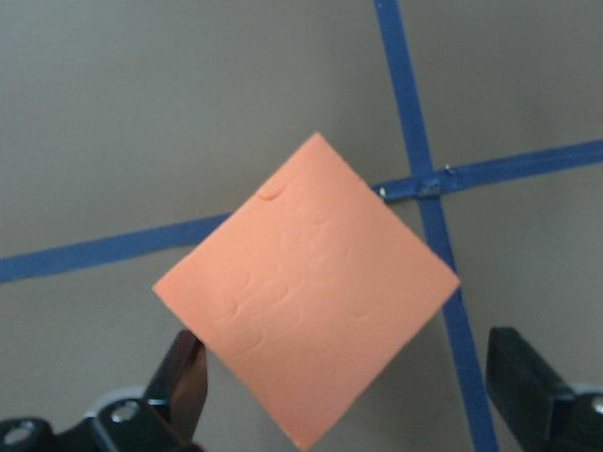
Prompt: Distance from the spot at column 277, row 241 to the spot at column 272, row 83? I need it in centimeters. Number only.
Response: 10.0

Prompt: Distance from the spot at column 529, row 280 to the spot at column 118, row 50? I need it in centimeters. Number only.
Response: 20.5

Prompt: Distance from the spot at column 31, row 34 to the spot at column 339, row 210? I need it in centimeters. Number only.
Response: 16.5

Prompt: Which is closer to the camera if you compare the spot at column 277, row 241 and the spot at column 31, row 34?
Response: spot at column 277, row 241

